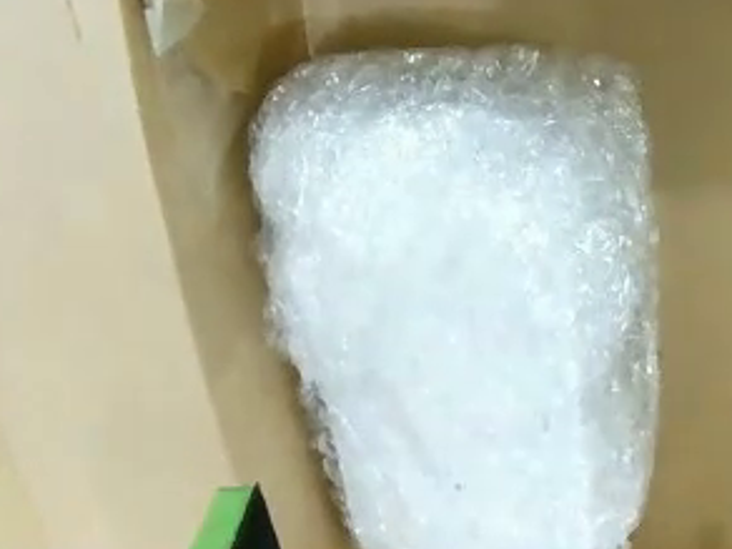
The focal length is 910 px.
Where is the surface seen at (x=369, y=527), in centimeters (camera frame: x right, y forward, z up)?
(0.0, 24.6, -7.0)

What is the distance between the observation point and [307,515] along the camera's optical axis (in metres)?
0.245

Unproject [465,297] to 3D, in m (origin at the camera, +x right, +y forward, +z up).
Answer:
(0.022, 0.199, -0.005)

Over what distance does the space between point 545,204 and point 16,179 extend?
0.464ft

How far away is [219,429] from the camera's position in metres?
0.217

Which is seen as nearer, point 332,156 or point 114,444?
point 332,156

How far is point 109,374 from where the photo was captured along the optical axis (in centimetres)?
23.6

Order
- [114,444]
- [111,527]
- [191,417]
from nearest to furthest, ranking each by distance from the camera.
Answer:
[191,417]
[114,444]
[111,527]

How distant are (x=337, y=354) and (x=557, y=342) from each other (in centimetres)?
5.2

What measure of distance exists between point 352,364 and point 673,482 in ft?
0.399

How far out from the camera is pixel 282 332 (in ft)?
0.726

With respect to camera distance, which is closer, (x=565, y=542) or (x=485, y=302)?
(x=485, y=302)

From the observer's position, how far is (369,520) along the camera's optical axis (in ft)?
0.801

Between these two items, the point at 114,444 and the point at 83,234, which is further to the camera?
the point at 114,444

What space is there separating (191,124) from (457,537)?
12.5 centimetres

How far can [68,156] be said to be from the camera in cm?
21.3

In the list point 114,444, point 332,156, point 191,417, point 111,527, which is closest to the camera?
point 332,156

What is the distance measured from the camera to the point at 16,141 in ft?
0.753

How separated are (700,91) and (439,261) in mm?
90

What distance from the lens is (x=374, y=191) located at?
0.196 meters

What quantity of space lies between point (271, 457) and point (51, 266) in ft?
0.255

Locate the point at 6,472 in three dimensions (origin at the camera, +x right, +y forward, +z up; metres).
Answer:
(-0.143, 0.335, -0.077)

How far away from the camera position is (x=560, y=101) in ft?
0.640
